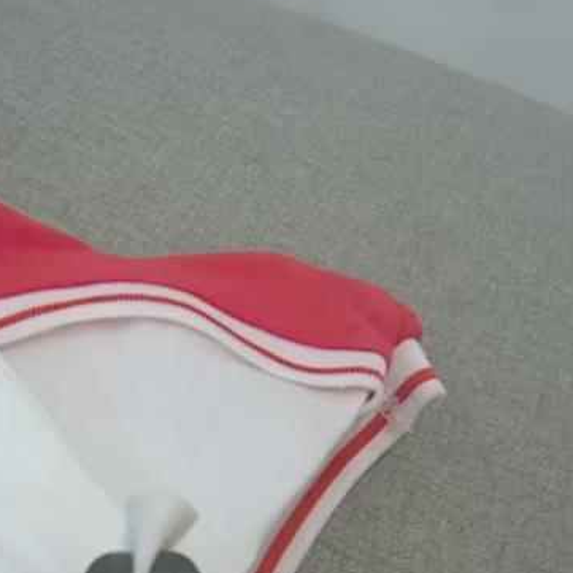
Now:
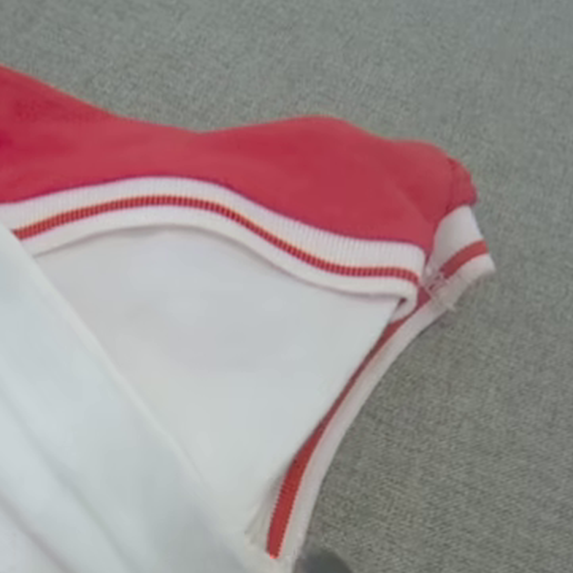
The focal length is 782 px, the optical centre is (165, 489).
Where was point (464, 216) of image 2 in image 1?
[414, 348]
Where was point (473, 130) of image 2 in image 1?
[431, 263]
